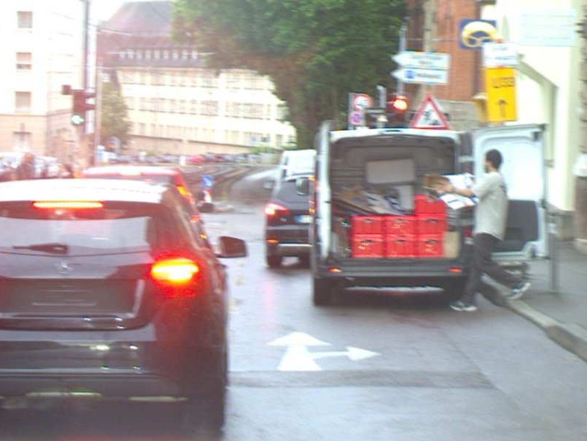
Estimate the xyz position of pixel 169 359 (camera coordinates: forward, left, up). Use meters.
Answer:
(13.42, 0.66, -0.74)

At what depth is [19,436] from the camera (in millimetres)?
13602

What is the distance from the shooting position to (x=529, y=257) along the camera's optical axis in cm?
2734

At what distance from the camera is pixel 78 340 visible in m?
13.4

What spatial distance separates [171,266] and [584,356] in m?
7.54

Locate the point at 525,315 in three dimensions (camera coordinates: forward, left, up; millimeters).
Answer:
(25050, -2319, -935)

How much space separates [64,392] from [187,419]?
0.73 metres

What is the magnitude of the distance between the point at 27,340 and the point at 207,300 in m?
0.99

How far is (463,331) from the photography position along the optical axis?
926 inches

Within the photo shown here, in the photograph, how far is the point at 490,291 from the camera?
26.9 meters

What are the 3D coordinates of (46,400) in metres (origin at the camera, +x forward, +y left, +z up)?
(13.40, 1.32, -0.95)

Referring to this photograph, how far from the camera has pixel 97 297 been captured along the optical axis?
13.4 metres

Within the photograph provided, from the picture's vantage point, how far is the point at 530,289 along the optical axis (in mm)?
27449

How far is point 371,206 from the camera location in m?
28.5

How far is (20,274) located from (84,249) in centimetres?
38

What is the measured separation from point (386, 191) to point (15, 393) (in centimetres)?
1565

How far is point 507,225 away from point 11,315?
45.0 ft

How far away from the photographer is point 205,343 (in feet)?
44.1
